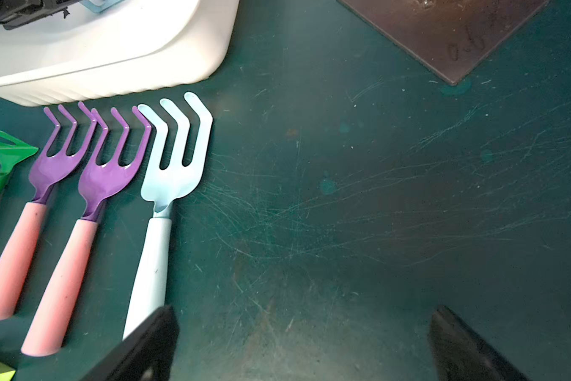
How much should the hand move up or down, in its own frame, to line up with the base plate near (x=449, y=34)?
76 mm up.
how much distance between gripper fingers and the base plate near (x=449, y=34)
Roughly 238 mm.
